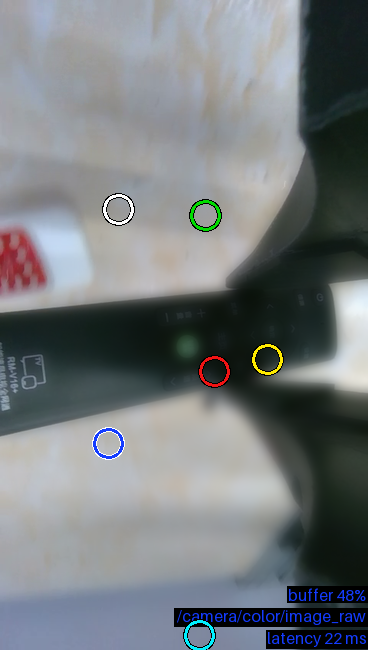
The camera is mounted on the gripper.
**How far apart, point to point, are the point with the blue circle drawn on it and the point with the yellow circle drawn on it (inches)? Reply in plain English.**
Roughly 10.7 in.

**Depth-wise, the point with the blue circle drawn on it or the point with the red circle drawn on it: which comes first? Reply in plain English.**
That's the point with the red circle drawn on it.

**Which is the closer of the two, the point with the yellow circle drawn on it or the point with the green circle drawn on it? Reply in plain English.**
The point with the yellow circle drawn on it is closer.

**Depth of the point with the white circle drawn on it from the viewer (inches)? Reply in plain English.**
The depth is 8.4 in.

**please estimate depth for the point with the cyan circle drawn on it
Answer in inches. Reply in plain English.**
That's 25.1 in.

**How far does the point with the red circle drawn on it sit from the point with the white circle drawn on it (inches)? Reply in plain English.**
5.4 in or so.

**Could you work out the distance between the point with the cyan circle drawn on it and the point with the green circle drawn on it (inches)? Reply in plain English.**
31.3 in

